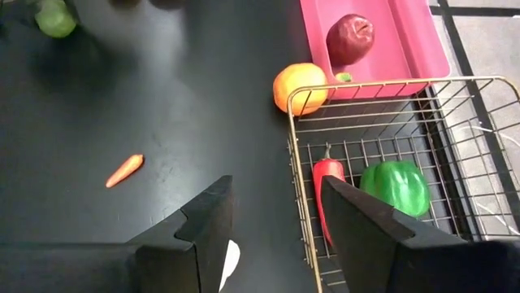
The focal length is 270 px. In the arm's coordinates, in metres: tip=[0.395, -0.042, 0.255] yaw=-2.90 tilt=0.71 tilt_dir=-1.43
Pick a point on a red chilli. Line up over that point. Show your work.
Red chilli: at (327, 167)
Spot straight below the gripper: (249, 224)
Offset right in the image: about 0.100 m
Offset up in the image: about 0.071 m
Image right, in the arm's axes = (cos(yaw), sin(yaw)) = (cos(-2.90), sin(-2.90)) = (-0.971, -0.239)
Image up, in the arm's axes = (-sin(yaw), cos(yaw)) = (0.239, -0.971)
Move = offset right * image right + offset up * image up = 0.100 * (-0.971, -0.239) + 0.071 * (0.239, -0.971) = (-0.080, -0.093) m
Target = tip + move = (0.395, -0.042) + (-0.080, -0.093) = (0.315, -0.135) m
Distance to move = sqrt((-0.080)^2 + (-0.093)^2) = 0.123 m
Lined up before the move (within 0.02 m)? 0.123 >= 0.02, so no
